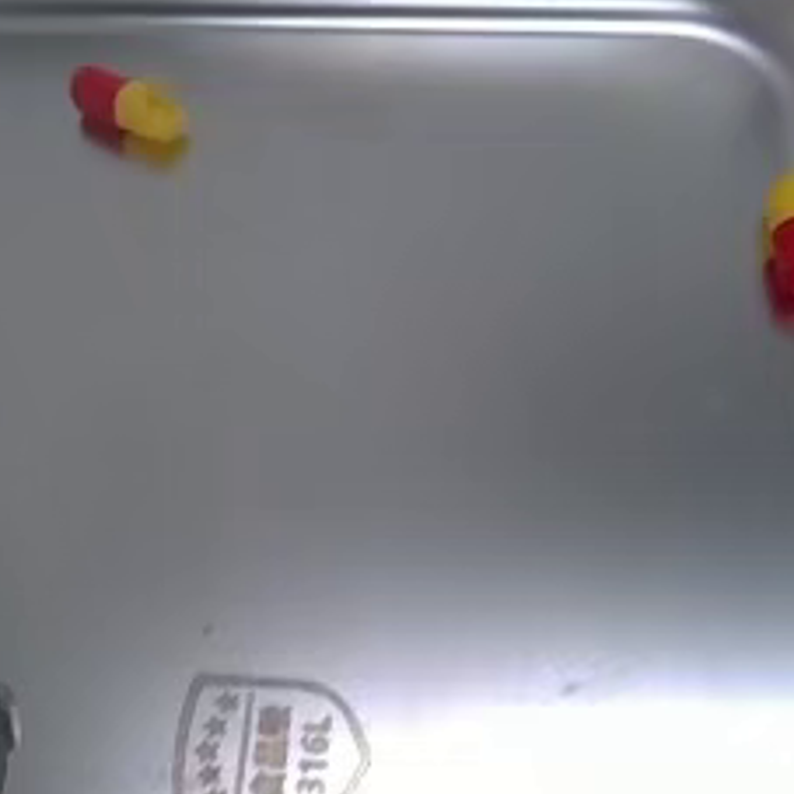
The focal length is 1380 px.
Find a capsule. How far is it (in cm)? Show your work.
Location: (117, 103)
Opposite edges: (72, 90), (186, 121)
Size in pixels = √((186 - 72)² + (121 - 90)²) = 118 px
True size ≈ 2.0 cm
Depth = focal length · true size / size in pixels = 1380 · 2.0 / 118 = 23.4 cm
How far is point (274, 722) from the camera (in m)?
0.17
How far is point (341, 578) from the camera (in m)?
0.18
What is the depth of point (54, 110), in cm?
22.4
